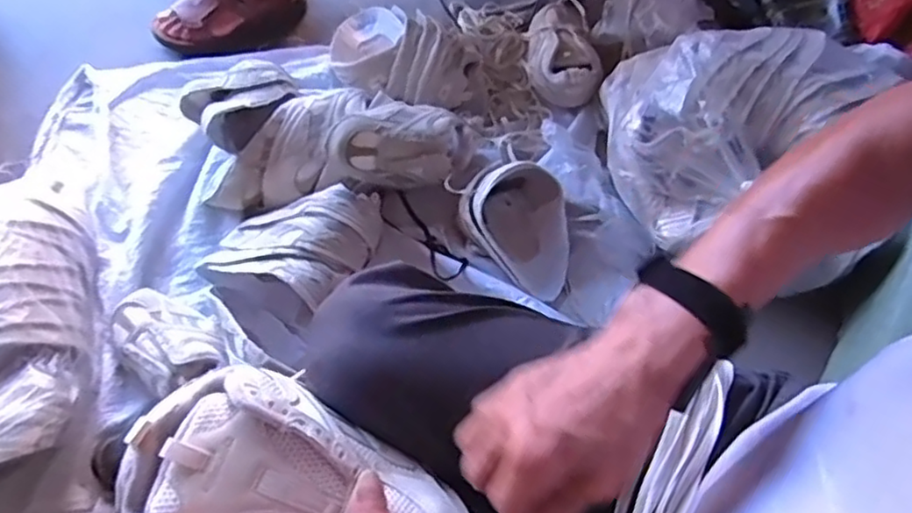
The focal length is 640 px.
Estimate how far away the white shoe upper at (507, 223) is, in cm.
99.0
